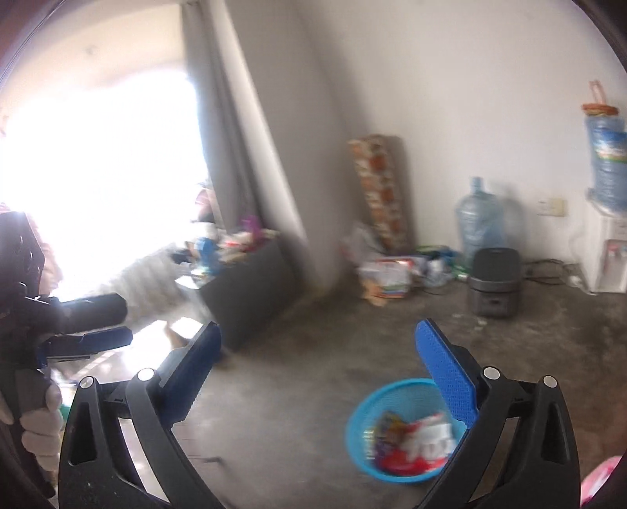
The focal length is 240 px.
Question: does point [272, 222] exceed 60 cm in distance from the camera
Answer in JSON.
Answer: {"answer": true}

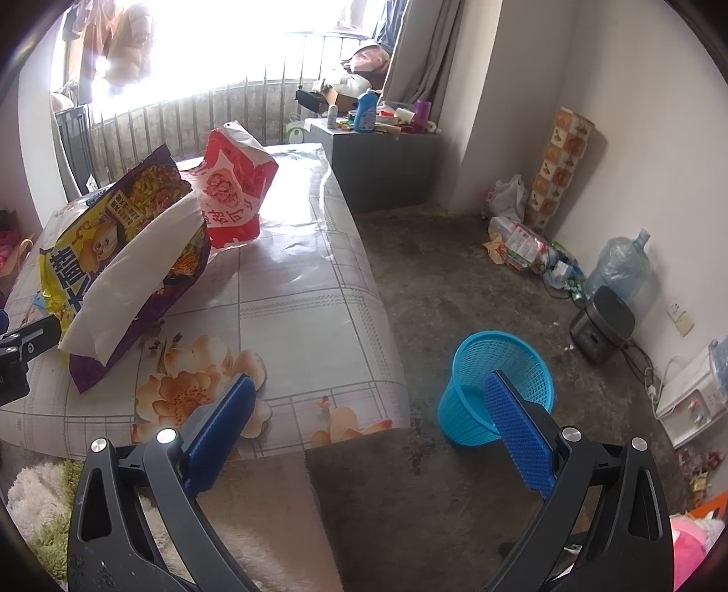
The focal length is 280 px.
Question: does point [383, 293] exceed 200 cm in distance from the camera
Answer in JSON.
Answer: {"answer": false}

